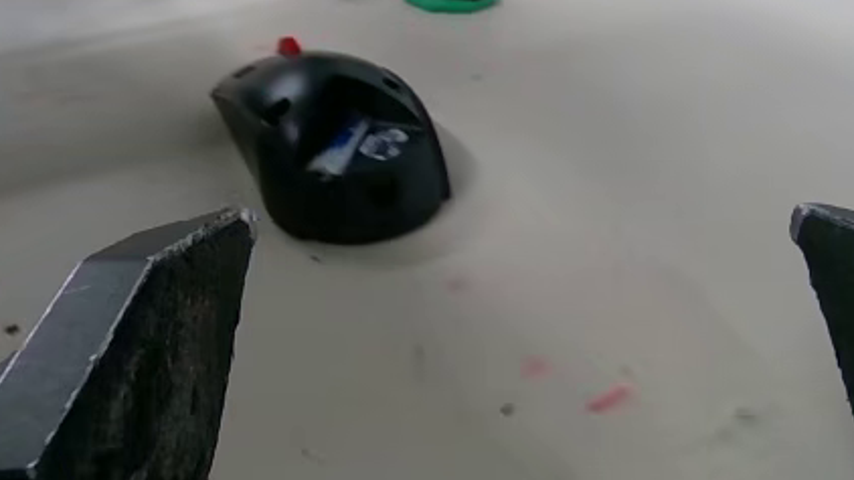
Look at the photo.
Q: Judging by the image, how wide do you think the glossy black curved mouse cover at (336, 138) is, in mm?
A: 59 millimeters
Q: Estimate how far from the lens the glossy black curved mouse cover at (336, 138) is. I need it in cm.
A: 24.5 centimeters
